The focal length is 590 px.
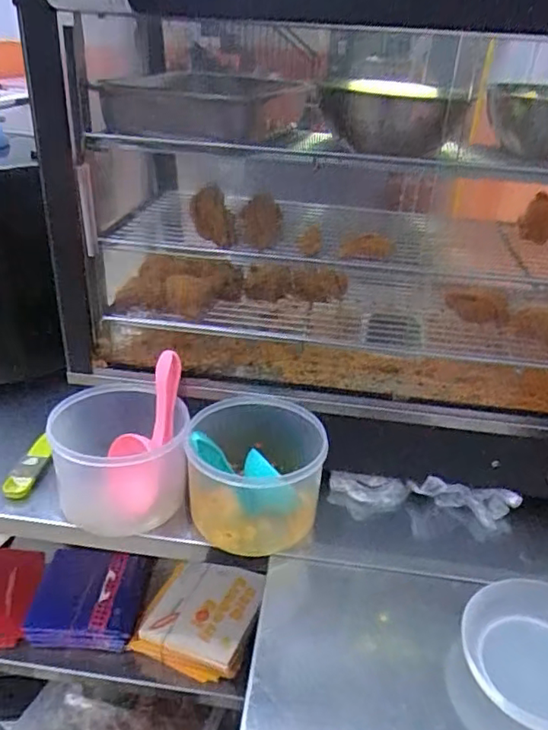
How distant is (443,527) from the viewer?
79.3 centimetres

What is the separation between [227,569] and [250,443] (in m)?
0.357

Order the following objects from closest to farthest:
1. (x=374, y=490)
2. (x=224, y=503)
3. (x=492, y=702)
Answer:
(x=492, y=702) → (x=224, y=503) → (x=374, y=490)

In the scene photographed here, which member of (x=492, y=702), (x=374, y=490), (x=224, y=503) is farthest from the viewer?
(x=374, y=490)

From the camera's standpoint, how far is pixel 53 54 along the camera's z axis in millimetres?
741

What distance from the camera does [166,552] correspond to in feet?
2.428

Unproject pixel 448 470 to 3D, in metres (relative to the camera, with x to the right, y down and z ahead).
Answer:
(0.230, 0.139, 0.771)

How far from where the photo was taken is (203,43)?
0.770 meters

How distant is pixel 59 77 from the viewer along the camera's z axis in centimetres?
80.3

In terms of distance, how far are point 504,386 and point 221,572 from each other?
1.879 feet

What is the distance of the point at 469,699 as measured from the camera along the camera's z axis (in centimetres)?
57.7

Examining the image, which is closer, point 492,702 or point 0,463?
point 492,702

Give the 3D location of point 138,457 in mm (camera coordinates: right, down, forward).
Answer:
(-155, 106, 670)

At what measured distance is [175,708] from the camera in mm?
1018

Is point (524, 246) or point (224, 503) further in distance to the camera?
point (524, 246)

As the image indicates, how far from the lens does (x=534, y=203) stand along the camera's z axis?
2.696 ft

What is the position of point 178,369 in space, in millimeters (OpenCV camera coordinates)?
(-124, 6, 761)

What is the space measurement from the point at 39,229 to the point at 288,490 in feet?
1.808

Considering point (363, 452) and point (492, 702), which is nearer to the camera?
point (492, 702)

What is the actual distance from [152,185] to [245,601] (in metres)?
0.676

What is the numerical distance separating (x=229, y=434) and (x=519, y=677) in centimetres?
41.5

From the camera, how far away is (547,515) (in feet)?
2.549

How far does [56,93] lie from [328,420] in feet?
2.026
